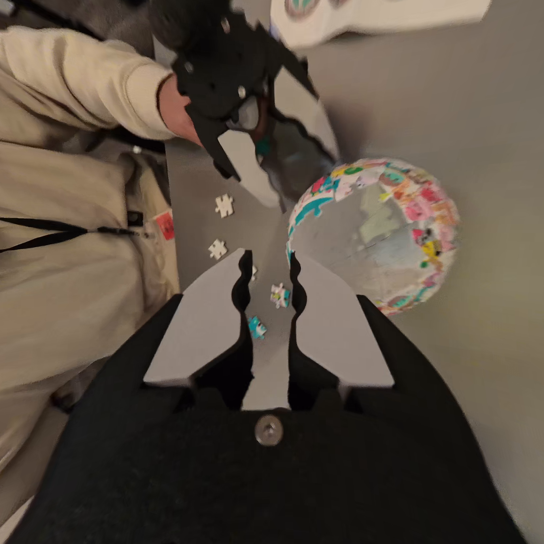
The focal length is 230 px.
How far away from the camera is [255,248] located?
13.56 inches

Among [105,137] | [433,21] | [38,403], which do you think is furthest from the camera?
[105,137]

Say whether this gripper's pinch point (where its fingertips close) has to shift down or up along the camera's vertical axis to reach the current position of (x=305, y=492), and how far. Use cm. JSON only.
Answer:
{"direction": "down", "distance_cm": 5.0}

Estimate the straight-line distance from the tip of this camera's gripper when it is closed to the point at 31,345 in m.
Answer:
0.393

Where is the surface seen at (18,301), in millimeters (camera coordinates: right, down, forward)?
(-350, 40, 315)

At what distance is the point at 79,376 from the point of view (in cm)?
41.0

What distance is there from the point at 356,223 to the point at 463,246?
0.482 feet

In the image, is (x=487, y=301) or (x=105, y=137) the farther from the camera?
(x=105, y=137)

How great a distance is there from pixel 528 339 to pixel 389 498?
0.271 m

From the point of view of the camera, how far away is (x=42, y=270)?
0.343m

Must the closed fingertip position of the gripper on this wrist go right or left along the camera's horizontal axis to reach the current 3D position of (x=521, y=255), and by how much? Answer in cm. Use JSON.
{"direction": "right", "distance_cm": 21.7}

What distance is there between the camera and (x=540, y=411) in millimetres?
213

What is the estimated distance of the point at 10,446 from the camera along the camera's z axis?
31.6 centimetres

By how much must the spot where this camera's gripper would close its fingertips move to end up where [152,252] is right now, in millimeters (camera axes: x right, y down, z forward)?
(-254, -32, 343)

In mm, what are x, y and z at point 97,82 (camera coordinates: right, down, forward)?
(-211, -229, 275)

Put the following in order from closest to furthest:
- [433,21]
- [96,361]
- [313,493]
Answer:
[313,493], [433,21], [96,361]

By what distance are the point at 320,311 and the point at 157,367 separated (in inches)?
2.20

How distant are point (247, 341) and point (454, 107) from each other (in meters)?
0.268

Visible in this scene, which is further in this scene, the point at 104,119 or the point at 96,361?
the point at 96,361

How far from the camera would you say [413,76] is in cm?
20.9

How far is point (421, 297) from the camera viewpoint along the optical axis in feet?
0.502

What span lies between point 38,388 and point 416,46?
2.026 ft

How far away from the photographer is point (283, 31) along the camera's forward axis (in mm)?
258

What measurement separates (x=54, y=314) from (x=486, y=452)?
57.4cm

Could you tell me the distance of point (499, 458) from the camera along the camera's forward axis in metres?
0.237

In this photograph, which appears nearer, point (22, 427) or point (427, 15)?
point (427, 15)

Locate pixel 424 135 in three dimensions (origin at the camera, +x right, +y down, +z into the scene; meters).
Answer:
(0.144, -0.129, 0.215)
